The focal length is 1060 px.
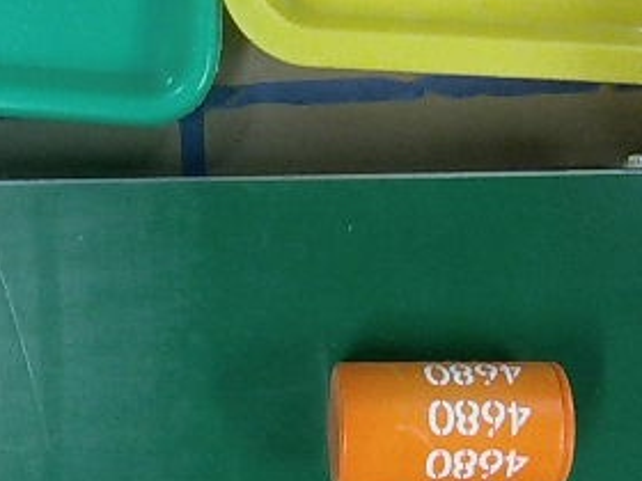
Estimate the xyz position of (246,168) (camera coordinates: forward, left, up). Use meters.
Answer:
(0.457, 0.032, 0.030)

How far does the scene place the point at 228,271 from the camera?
0.389 meters

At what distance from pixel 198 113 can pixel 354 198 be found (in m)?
0.095

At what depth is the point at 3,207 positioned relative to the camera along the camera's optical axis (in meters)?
0.380

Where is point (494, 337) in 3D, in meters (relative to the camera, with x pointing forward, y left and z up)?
(0.402, -0.066, -0.037)

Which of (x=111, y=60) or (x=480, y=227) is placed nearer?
(x=480, y=227)

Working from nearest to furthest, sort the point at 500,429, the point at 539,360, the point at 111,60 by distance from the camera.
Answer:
the point at 500,429
the point at 539,360
the point at 111,60

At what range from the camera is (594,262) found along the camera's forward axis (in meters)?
0.403

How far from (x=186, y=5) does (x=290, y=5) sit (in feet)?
0.137

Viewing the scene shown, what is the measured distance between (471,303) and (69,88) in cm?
17.9

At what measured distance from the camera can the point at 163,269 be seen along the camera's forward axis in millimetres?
387

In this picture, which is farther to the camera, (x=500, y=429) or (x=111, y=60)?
(x=111, y=60)

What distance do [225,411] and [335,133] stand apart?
135 millimetres

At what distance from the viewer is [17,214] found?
0.380 metres

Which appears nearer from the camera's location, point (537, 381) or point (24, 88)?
point (537, 381)

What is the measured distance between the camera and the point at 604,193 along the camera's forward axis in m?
0.401

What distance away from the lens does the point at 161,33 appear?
17.40 inches

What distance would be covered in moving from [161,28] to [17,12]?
0.193ft

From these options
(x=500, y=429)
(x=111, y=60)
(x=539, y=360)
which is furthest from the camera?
(x=111, y=60)

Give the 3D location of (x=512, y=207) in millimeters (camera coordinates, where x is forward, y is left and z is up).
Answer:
(399, -71, 12)

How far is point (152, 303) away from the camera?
1.270 ft

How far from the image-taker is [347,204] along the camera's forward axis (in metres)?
0.392
